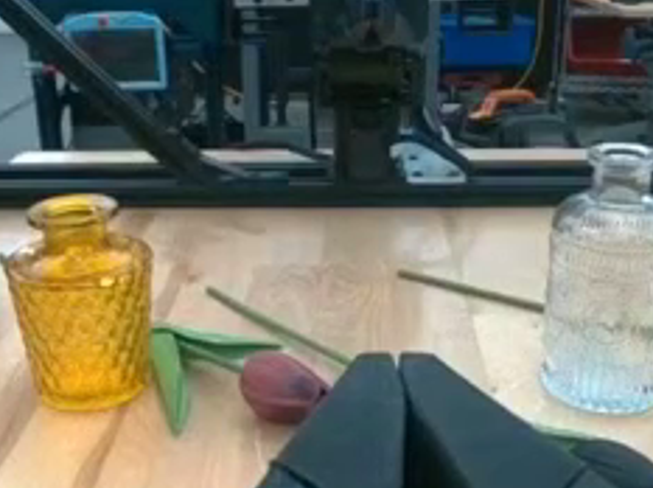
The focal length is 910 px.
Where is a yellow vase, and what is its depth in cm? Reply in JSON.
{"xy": [77, 270], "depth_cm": 43.7}
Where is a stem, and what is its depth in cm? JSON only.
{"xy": [245, 309], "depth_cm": 56.2}
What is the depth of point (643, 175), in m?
0.424
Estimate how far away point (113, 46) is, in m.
2.598
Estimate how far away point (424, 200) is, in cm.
74.7
